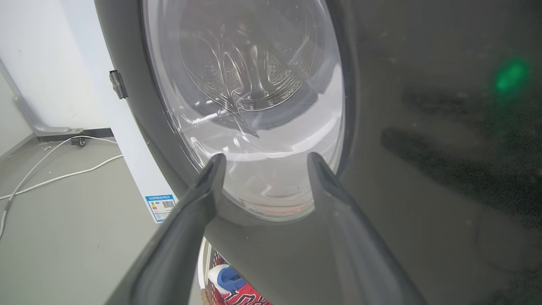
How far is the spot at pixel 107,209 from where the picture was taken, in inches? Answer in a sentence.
Along the camera's viewing axis, the spot at pixel 107,209 is 26.4 in out.

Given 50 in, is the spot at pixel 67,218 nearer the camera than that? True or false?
True

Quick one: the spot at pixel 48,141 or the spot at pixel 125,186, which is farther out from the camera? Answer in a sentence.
Between the spot at pixel 125,186 and the spot at pixel 48,141, the object deeper in the scene is the spot at pixel 48,141.

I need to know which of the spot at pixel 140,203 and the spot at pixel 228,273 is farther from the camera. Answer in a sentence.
In this photo, of the spot at pixel 140,203 and the spot at pixel 228,273, the more distant one is the spot at pixel 140,203.

